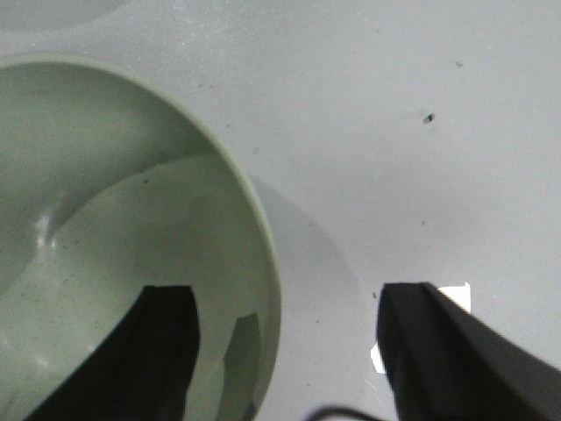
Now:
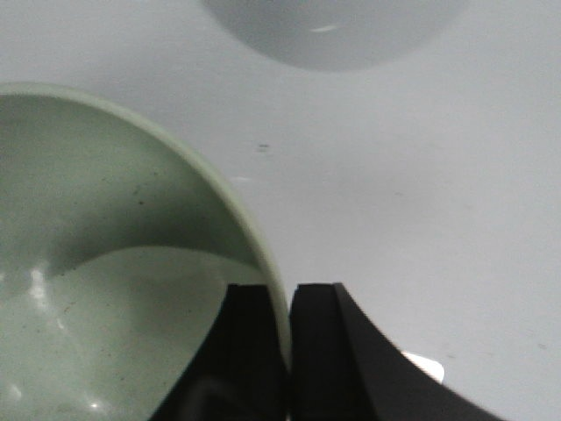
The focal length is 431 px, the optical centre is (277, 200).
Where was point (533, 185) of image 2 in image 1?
[324, 101]
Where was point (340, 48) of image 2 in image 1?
out of view
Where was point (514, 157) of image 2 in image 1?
[294, 73]
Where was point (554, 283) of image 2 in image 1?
[378, 212]
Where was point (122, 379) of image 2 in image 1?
out of view
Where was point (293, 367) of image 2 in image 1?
on the gripper
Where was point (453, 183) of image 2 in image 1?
[233, 126]
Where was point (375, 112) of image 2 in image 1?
[121, 65]
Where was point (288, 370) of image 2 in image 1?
on the gripper
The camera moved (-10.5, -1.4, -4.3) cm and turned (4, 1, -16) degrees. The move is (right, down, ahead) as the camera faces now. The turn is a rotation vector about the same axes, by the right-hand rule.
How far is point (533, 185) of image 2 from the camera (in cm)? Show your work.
In image 1: (324, 101)
Lens distortion: small
With the camera's turn undone = (324, 101) rotated by (-4, -1, 16) degrees = (337, 147)
Shift in x = 337 - 533 = -196 px
Pixels from centre = 337 - 277 = 60 px
Depth = (focal length * move right - pixels from centre * move ahead) / shift = (431 * (-10.5) - 60 * (-4.3)) / (-196) = (-4525.5 - (-258)) / (-196) = -4267.5 / (-196) = 21.8 cm
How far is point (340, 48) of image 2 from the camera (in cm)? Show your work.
In image 1: out of view, so can't triangulate
Depth by eye ≈ 23.4 cm
